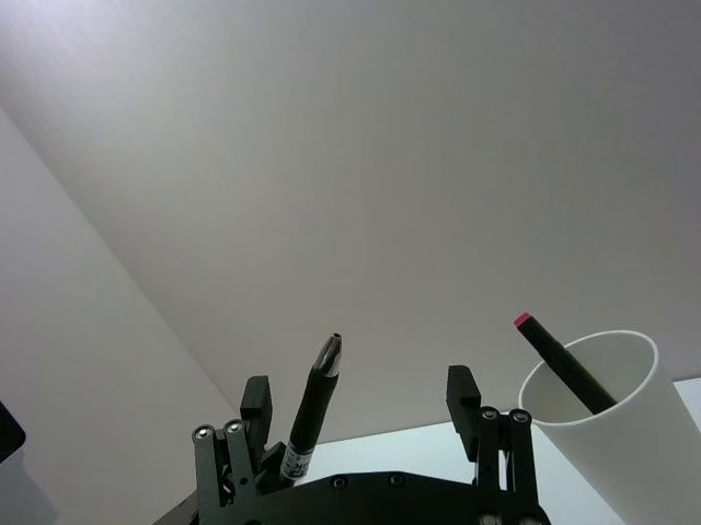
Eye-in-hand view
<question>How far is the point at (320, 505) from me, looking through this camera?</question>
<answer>About 10.8 centimeters</answer>
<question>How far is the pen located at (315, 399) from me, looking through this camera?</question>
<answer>About 16.8 centimeters</answer>
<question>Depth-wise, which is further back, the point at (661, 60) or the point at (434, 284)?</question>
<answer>The point at (434, 284)</answer>
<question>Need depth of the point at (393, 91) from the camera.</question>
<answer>About 39.5 centimeters</answer>
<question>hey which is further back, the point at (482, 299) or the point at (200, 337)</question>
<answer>The point at (200, 337)</answer>
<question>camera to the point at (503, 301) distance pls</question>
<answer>About 43.3 centimeters</answer>
